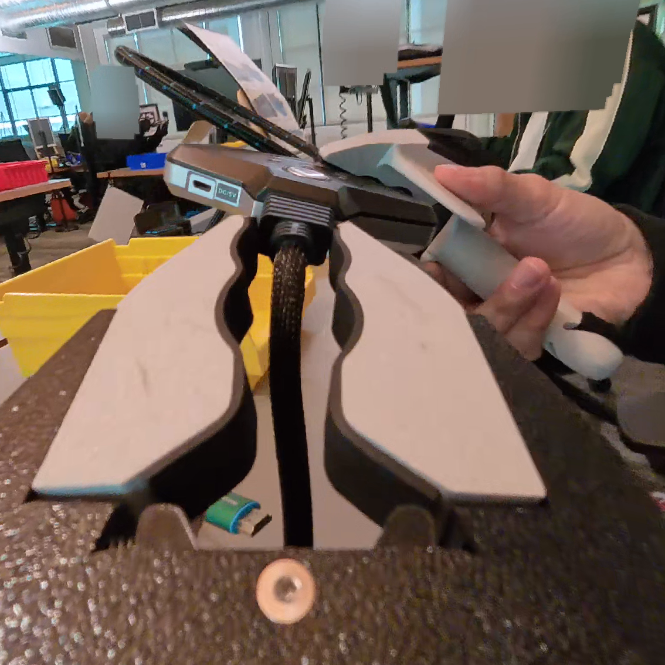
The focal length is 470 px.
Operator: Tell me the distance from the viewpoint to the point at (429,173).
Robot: around 20.1 centimeters
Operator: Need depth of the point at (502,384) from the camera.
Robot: around 8.2 centimeters
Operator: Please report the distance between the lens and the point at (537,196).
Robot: around 22.3 centimeters
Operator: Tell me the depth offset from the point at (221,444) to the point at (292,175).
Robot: around 8.5 centimeters
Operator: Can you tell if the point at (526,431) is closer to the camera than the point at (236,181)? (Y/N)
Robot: Y
